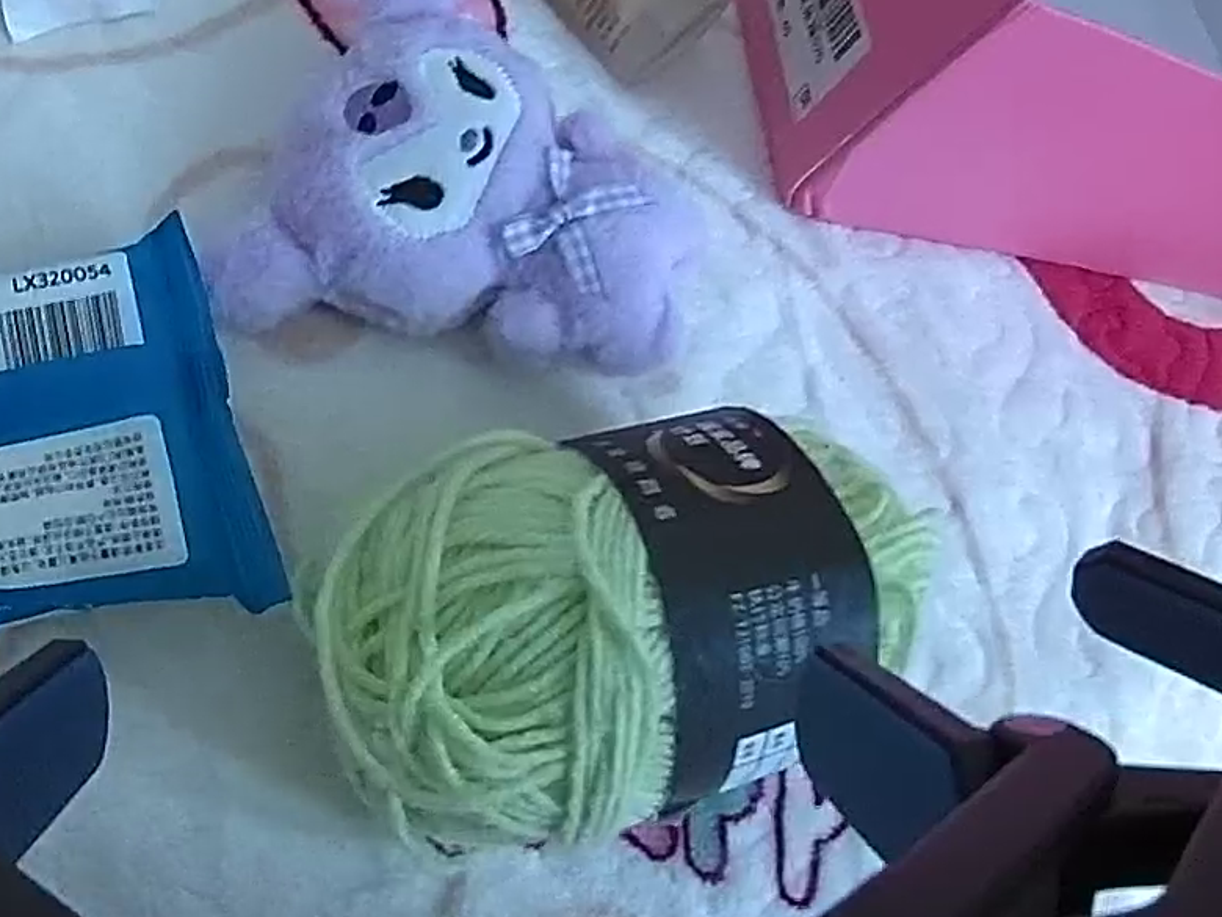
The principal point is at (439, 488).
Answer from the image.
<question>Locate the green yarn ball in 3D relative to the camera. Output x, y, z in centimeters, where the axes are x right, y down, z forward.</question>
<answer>(0.7, 3.8, 18.2)</answer>
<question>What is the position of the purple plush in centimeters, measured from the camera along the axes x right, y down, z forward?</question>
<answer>(-0.1, -3.9, 24.6)</answer>
